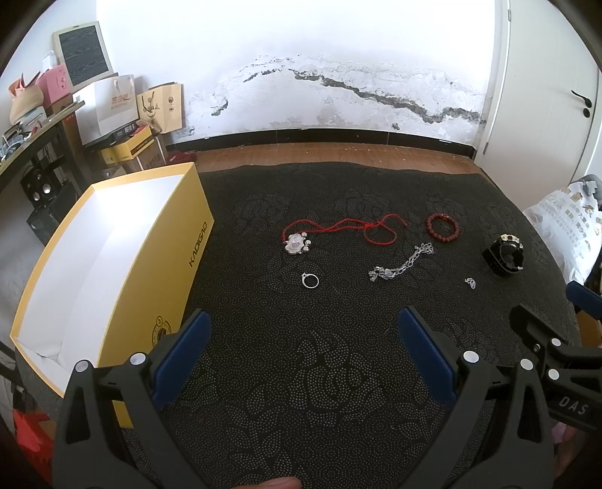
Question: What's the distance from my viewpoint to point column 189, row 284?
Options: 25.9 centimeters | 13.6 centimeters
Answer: 25.9 centimeters

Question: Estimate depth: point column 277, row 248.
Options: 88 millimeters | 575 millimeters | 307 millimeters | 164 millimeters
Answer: 307 millimeters

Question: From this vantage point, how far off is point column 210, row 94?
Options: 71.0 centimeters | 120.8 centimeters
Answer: 120.8 centimeters

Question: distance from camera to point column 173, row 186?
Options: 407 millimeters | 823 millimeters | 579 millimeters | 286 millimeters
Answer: 286 millimeters

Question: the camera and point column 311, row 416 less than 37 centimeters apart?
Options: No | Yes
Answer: Yes

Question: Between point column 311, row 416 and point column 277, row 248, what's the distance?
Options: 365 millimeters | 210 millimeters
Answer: 210 millimeters

